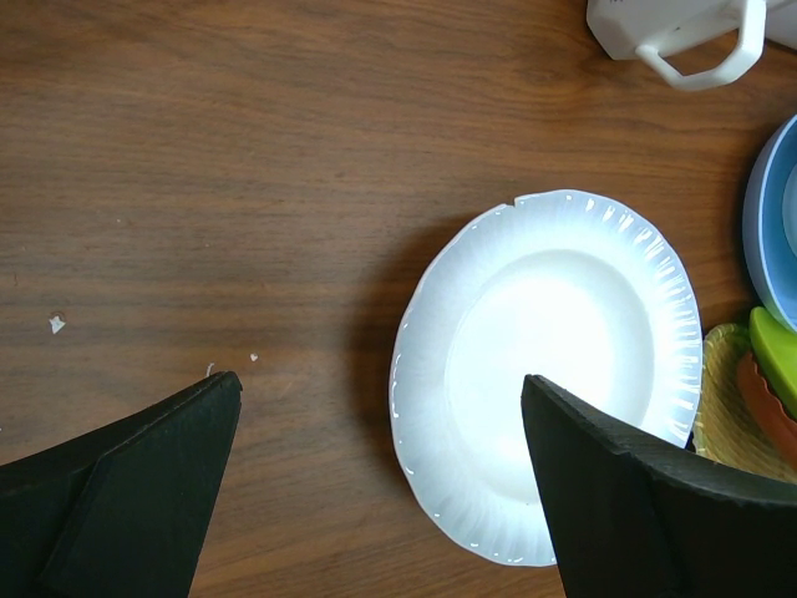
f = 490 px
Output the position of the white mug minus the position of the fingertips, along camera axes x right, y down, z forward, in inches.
(5.9, -7.2, 5.2)
